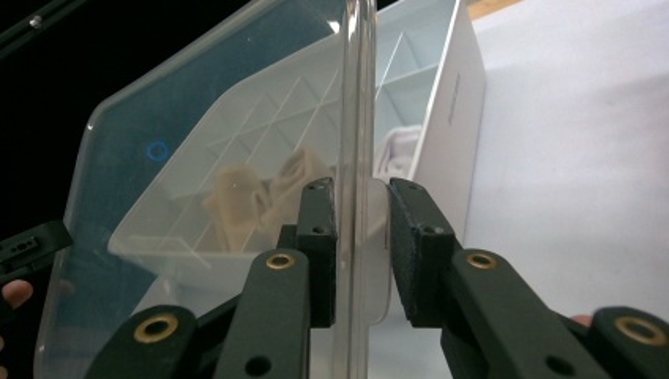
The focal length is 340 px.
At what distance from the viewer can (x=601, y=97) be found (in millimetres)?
207

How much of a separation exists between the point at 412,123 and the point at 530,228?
0.121m

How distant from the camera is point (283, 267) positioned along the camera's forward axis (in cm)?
7.0

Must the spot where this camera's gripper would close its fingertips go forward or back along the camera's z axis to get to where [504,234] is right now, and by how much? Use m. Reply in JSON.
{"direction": "forward", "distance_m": 0.074}

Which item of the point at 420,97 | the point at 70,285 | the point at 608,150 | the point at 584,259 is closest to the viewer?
the point at 584,259

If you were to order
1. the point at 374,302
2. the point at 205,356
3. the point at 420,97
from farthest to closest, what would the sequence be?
1. the point at 420,97
2. the point at 374,302
3. the point at 205,356

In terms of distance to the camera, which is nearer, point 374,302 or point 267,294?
point 267,294

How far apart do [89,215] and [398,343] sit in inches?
11.09

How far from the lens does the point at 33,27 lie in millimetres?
773

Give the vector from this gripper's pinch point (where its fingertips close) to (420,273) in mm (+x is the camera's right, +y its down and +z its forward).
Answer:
(11, 11, -35)

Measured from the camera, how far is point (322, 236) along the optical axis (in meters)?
0.077

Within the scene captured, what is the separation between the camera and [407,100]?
0.257 metres

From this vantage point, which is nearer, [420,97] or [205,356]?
[205,356]

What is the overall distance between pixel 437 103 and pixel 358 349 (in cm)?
12.9

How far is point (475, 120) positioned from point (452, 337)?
0.649ft

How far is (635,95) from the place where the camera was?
19.5 cm

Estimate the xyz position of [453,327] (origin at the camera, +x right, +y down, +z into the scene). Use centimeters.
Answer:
(2.6, 2.9, 7.3)

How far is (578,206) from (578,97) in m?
0.086

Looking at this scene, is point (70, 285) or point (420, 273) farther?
point (70, 285)

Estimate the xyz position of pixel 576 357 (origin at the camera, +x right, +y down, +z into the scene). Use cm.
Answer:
(3.4, 2.3, 4.8)

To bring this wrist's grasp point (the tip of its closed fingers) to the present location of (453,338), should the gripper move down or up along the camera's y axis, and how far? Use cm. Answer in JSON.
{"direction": "down", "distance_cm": 2.3}

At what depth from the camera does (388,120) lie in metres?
0.273

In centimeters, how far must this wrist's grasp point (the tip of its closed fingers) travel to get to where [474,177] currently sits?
13.9

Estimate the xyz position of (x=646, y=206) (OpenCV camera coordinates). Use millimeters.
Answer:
(143, 7, 155)

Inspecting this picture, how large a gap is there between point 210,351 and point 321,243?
0.030 metres

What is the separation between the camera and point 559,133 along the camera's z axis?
0.681 feet

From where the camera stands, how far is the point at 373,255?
0.098 meters
